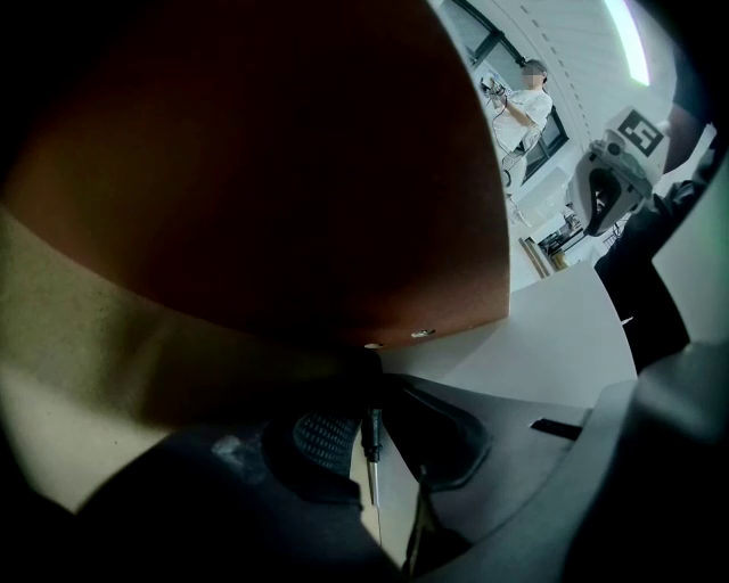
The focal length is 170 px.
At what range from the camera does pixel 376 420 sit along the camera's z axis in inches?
3.79
